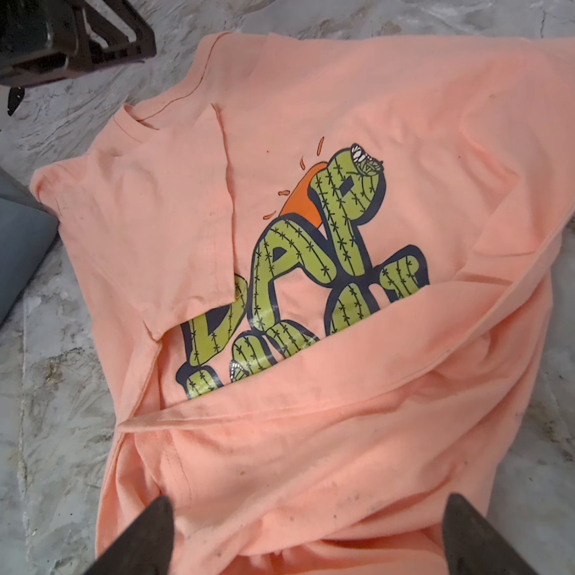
**How far away does the peach fabric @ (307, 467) sit from the point where this was shot? Use cm. Tell me briefly.**
18.1 centimetres, roughly.

